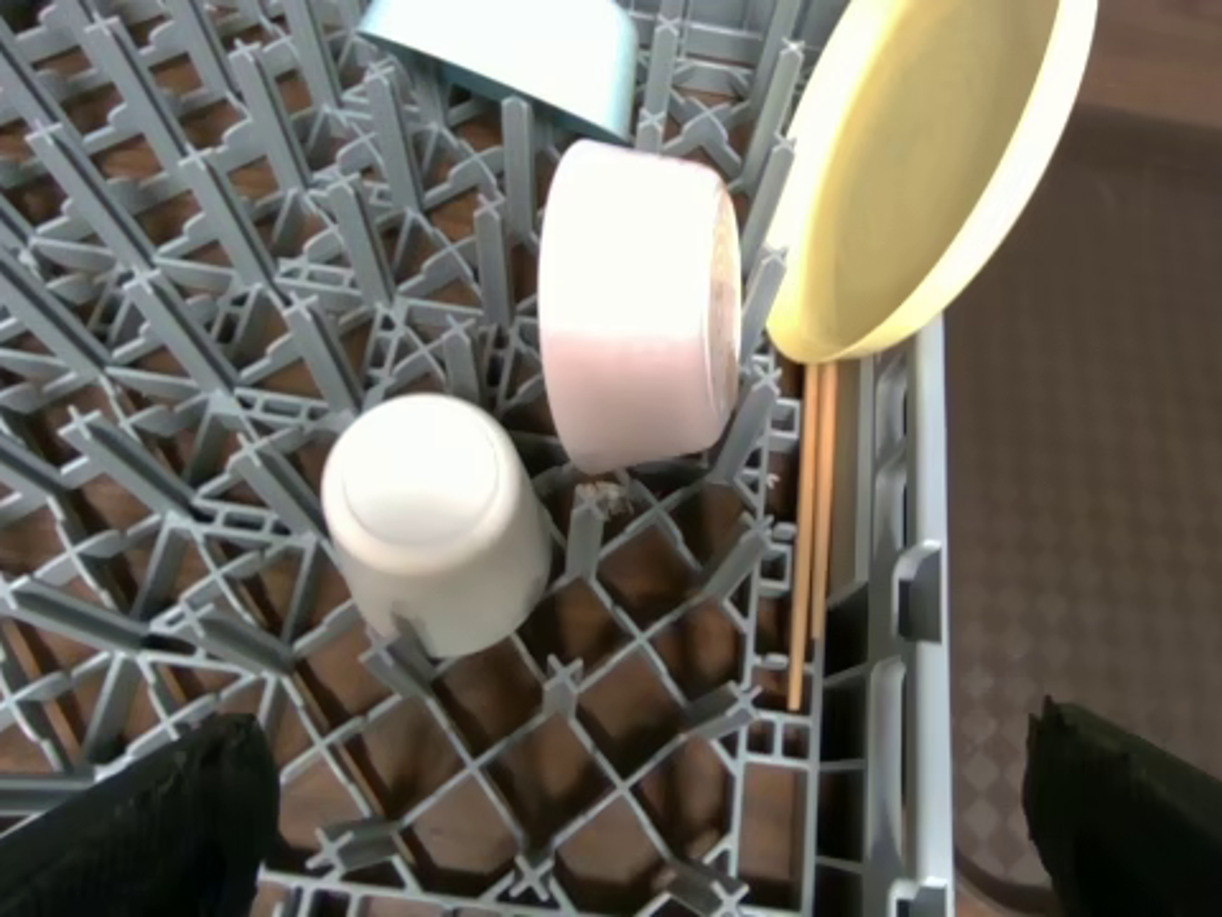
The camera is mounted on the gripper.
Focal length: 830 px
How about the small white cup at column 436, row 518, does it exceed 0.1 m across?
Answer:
nope
